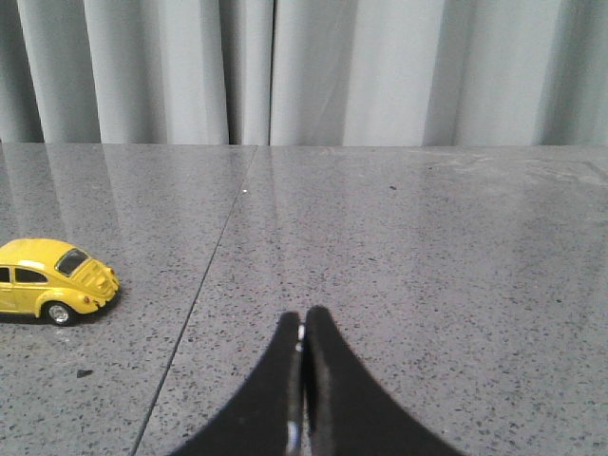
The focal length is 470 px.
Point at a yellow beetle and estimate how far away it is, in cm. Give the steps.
Location: (52, 280)
Opposite edges: (50, 318), (65, 241)
Apparent size = √((65 − 50)² + (318 − 241)²) = 78 px
Physical size ≈ 4.8 cm
Depth = focal length × physical size ÷ apparent size = 470 × 4.8 ÷ 78 = 28.9 cm
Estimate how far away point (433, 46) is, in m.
0.629
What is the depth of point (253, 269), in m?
0.344
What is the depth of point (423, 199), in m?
0.481
